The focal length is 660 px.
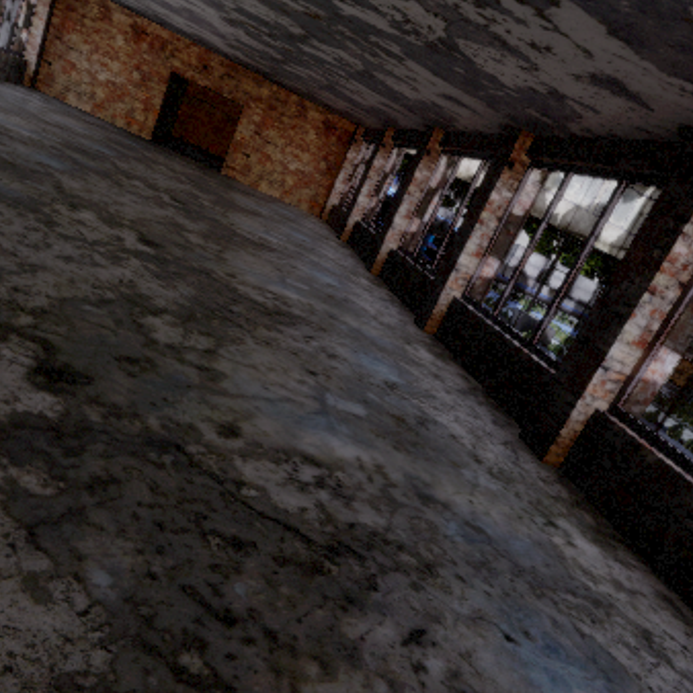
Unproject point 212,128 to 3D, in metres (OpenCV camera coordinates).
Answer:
(-6.05, -9.52, 30.97)

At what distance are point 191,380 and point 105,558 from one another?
2133 mm

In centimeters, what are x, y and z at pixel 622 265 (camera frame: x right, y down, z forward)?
(262, -72, 644)

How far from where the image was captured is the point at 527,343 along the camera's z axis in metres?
8.09

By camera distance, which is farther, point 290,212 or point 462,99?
point 290,212

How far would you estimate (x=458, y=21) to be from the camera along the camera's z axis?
641 centimetres

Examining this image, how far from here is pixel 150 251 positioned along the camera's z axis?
7.52 m

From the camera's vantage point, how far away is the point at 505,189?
10126 mm

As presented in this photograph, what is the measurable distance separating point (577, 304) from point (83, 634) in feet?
183

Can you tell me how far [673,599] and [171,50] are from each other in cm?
2175

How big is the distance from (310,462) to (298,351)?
7.77 feet

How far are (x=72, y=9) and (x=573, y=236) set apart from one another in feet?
64.1

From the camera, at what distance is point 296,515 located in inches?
130

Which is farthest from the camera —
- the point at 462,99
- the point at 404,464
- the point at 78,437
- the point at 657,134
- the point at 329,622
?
the point at 462,99

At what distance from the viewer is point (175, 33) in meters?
21.6

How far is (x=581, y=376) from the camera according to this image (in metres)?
6.33

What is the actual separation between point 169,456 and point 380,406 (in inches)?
106

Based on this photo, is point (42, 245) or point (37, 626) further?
point (42, 245)

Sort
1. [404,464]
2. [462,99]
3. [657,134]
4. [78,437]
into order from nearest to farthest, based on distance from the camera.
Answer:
[78,437] → [404,464] → [657,134] → [462,99]

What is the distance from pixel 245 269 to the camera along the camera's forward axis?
8916mm

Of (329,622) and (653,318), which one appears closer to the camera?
(329,622)

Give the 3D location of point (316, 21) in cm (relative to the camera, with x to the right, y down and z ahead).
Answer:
(-41, -426, 947)

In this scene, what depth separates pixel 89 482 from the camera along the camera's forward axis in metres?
2.80
